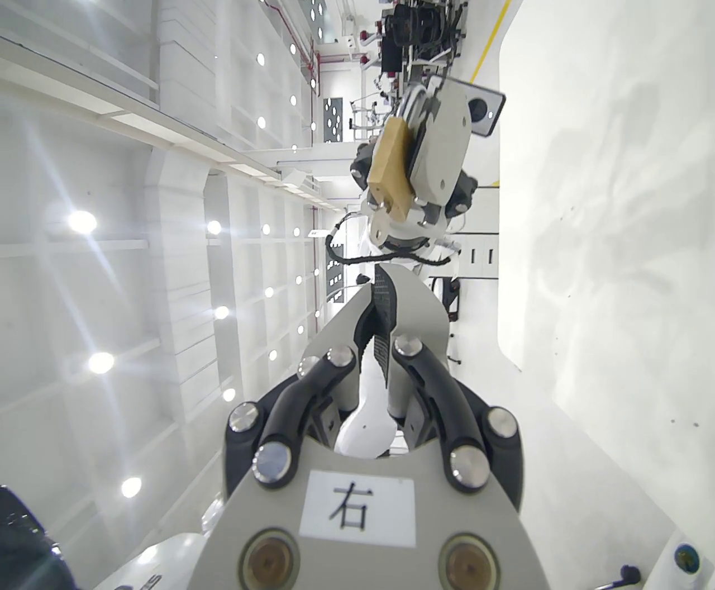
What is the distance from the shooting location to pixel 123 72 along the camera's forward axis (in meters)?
2.838

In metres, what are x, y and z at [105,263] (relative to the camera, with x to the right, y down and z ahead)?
(-2.749, -0.152, 2.694)

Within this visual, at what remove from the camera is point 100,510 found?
240.4cm

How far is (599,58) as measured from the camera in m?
0.244

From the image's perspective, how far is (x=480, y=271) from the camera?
7.290ft

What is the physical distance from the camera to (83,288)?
2.511 meters

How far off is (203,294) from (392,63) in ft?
15.382

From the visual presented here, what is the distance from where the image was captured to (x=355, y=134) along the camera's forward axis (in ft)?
20.059

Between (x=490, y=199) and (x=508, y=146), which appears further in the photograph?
(x=490, y=199)

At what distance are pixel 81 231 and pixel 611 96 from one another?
12.676ft

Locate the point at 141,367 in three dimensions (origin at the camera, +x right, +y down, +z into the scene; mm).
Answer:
(-2584, 1058, 2970)

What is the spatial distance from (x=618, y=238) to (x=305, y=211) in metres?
6.695

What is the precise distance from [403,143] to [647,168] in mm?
231

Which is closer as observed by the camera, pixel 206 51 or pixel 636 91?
pixel 636 91

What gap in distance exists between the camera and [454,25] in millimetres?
3609

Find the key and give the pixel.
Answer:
(382, 223)

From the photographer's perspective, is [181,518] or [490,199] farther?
[181,518]

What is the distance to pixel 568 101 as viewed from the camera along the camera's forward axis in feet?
0.993
